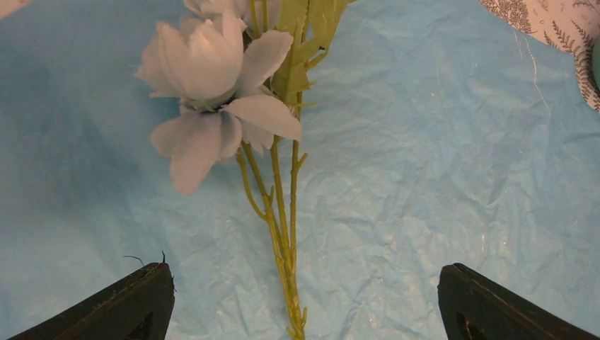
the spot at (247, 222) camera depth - 8 in
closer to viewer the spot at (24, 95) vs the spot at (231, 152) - The spot at (231, 152)
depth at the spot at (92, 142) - 7 in
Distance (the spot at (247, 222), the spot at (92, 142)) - 4 in
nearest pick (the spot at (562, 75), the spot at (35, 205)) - The spot at (35, 205)
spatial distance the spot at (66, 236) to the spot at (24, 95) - 3 in
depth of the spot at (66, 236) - 7 in
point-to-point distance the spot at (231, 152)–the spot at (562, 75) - 13 in
